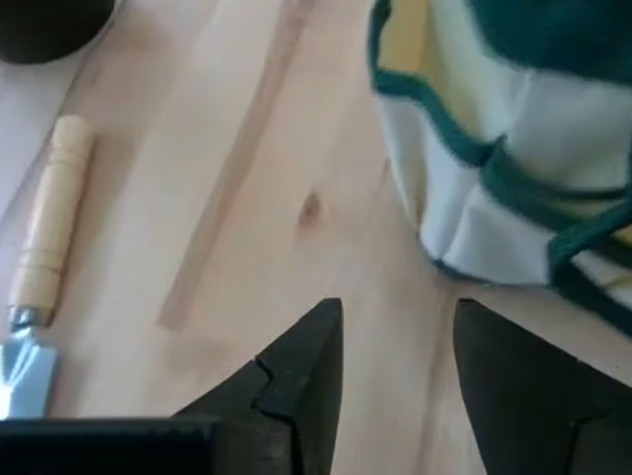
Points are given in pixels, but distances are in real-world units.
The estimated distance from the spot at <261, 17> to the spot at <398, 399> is 210 millimetres.
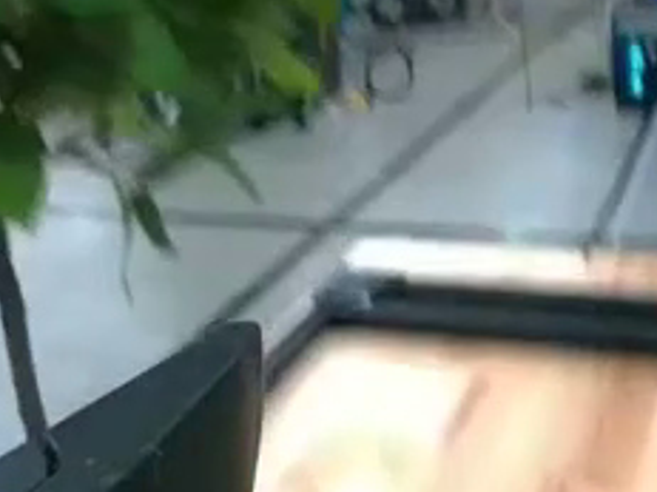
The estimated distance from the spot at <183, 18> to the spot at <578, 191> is 3256 millimetres.
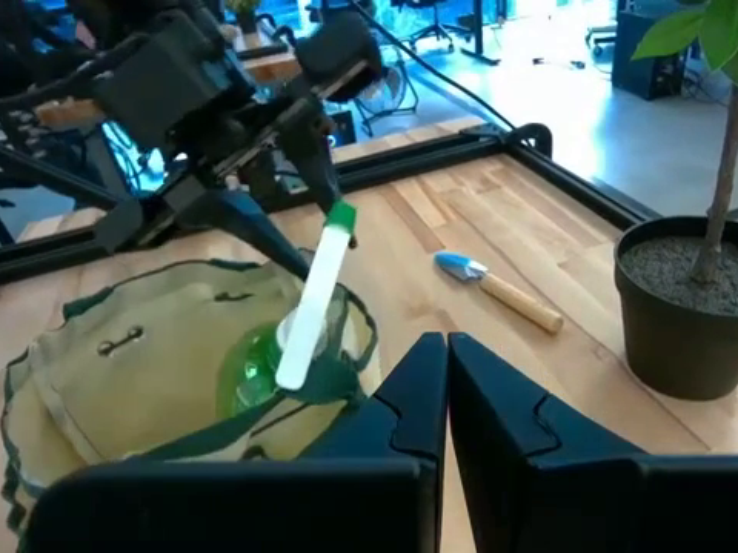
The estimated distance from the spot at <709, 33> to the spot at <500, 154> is 572 millimetres.
